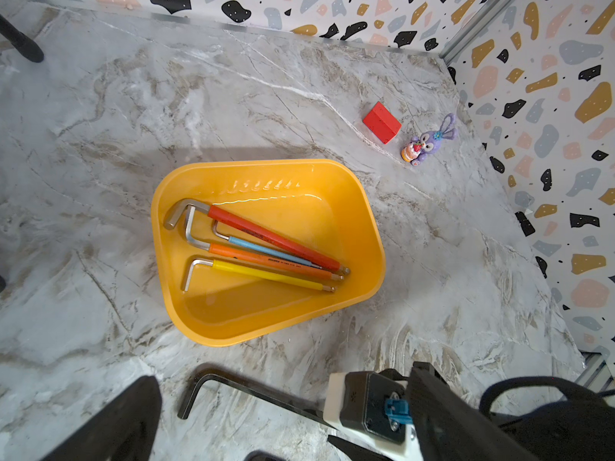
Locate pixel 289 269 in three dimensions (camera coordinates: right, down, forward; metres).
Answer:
(-0.024, 0.046, 0.313)

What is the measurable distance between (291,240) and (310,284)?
5.6 centimetres

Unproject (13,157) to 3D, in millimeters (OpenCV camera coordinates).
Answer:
(-286, -67, 227)

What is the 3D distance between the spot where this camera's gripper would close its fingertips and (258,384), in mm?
207

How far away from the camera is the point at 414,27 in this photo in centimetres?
59.6

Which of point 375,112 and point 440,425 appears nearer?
point 440,425

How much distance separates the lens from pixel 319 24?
49.8 centimetres

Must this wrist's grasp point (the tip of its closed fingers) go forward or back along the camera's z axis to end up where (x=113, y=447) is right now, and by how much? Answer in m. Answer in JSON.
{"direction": "back", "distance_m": 0.030}

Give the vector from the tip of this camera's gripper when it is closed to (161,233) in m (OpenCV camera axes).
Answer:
(-0.123, -0.051, 0.128)

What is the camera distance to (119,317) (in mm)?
229

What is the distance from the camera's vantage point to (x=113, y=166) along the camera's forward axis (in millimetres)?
266

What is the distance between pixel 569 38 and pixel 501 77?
107 millimetres

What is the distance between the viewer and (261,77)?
39.8cm

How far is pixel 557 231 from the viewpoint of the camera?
619 millimetres

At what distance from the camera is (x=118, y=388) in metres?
0.214

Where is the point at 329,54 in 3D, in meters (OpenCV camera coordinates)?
(0.037, -0.297, 0.485)

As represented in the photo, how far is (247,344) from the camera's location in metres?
0.276

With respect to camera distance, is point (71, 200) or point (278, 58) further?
point (278, 58)

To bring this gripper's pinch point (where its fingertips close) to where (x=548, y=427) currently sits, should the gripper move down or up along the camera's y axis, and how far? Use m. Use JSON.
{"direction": "down", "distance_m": 0.028}

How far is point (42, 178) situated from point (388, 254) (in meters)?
0.428

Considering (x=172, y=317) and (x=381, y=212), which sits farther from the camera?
(x=381, y=212)

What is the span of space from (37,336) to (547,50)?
0.908 m

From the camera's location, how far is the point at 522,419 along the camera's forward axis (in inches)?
5.12

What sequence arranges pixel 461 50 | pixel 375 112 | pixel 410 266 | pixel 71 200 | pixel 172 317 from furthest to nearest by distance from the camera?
1. pixel 461 50
2. pixel 375 112
3. pixel 410 266
4. pixel 71 200
5. pixel 172 317

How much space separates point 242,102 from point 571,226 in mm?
707

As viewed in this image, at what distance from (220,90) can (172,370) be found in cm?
33.4

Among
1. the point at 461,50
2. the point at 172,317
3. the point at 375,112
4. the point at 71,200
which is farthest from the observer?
the point at 461,50
